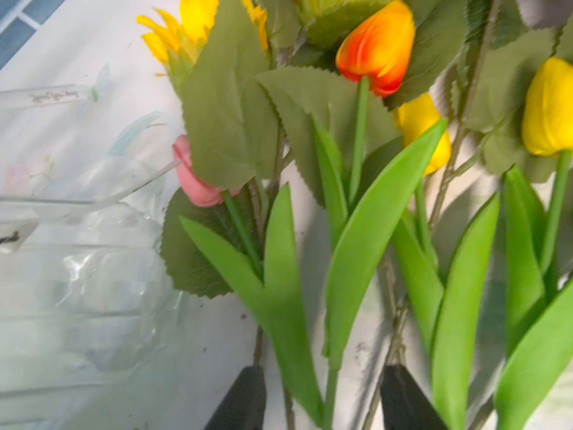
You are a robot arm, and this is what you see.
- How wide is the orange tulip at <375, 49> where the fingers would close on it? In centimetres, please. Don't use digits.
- three centimetres
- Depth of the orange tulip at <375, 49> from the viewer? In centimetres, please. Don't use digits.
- fourteen centimetres
